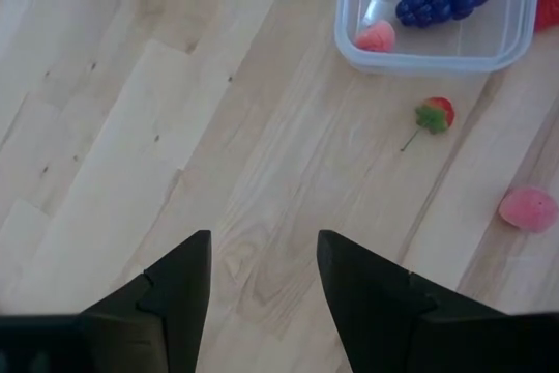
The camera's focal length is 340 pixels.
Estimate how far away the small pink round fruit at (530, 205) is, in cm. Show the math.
True span ≈ 2.9 cm
Opposite edges: (520, 227), (539, 189)
Apparent span = √((539 - 520)² + (227 - 189)²) = 42 px
Distance from the camera = focal length × true span / apparent span = 340 × 2.9 / 42 = 23.5 cm
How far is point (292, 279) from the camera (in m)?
0.271
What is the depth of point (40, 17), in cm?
34.1
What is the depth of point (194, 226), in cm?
29.0
